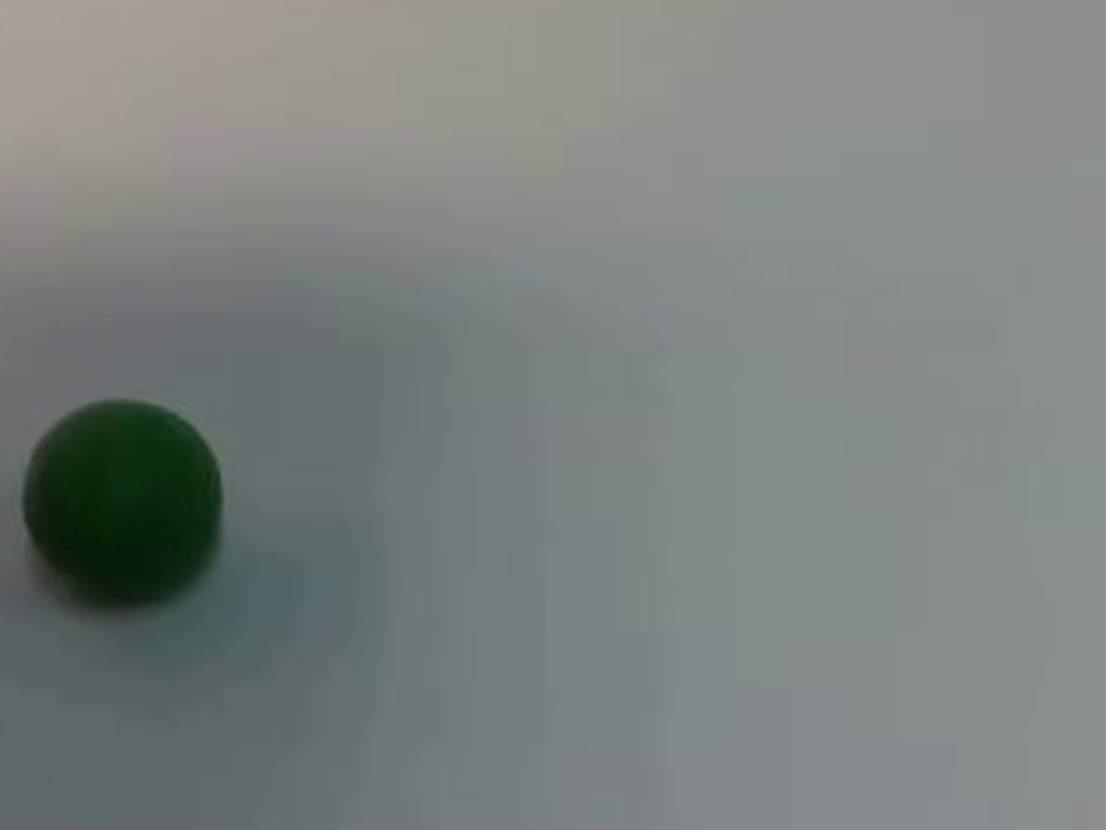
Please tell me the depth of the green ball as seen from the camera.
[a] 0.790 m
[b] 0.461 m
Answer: b
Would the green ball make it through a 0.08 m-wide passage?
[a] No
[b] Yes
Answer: b
